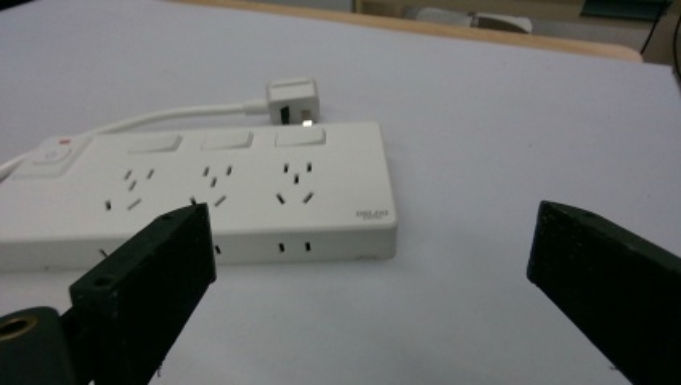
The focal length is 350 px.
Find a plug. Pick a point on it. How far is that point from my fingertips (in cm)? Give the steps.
Where the fingertips would meet: at (367, 212), depth ≈ 11.2 cm
Plug: at (291, 92), depth ≈ 23.5 cm
Forward = object depth - fingertip depth = 23.5 - 11.2 = 12.3 cm
Right of the fingertips ≈ -4.1 cm
Down from the fingertips ≈ -7.4 cm
Total distance = √(forward² + right² + down²) = √(12.3² + (-4.1)² + (-7.4)²) = 14.9 cm
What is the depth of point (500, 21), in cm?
172.0
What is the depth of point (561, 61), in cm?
32.3
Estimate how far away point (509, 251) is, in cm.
17.7
